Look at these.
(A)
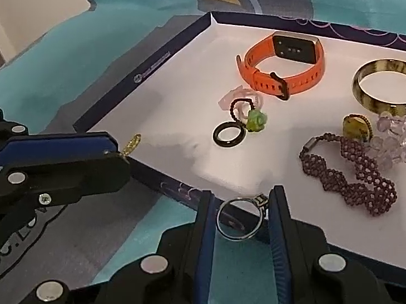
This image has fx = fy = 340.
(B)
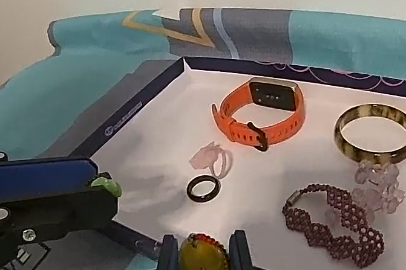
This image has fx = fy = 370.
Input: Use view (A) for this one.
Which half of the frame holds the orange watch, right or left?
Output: right
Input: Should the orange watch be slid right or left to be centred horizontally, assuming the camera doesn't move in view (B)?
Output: left
